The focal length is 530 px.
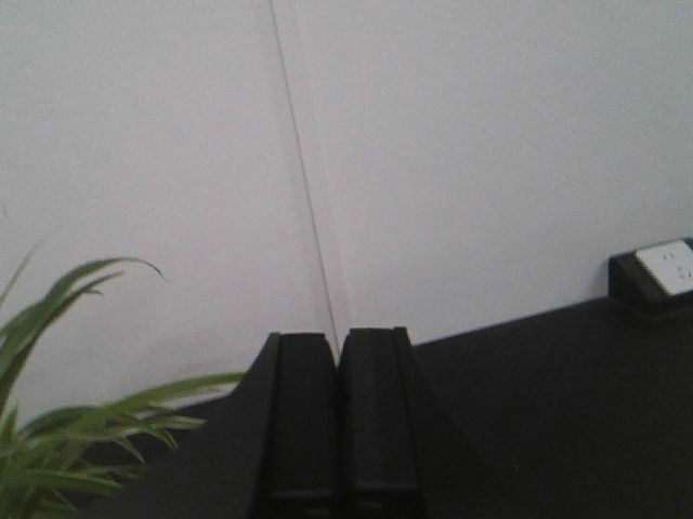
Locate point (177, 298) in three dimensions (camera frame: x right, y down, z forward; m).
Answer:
(-0.214, 0.086, 0.722)

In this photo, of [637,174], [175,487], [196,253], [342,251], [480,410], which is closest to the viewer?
[175,487]

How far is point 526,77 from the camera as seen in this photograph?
2.444ft

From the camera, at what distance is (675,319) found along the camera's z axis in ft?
2.542

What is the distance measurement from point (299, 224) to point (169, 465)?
0.658 meters

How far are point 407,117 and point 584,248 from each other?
363 mm

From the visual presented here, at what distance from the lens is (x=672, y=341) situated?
727 millimetres

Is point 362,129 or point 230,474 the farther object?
point 362,129

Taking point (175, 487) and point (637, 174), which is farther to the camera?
point (637, 174)

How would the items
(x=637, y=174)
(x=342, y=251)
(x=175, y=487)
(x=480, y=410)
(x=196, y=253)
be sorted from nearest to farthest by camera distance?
(x=175, y=487) < (x=480, y=410) < (x=196, y=253) < (x=342, y=251) < (x=637, y=174)

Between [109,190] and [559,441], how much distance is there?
60.3cm

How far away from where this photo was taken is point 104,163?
0.656m

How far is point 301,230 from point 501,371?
0.333m

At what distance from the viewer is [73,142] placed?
64.2cm

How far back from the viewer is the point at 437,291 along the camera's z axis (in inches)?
31.74

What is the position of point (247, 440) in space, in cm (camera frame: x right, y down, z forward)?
(-1.3, 3.0, 7.9)

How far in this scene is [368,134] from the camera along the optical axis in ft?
2.356

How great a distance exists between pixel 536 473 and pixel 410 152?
41.8 centimetres

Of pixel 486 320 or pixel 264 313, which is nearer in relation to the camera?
pixel 264 313

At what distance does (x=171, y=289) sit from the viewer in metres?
0.717

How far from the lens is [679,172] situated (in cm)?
83.8

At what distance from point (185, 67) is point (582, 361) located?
63.7cm

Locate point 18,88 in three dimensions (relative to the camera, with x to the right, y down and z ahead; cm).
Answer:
(-36.4, -17.1, 61.5)
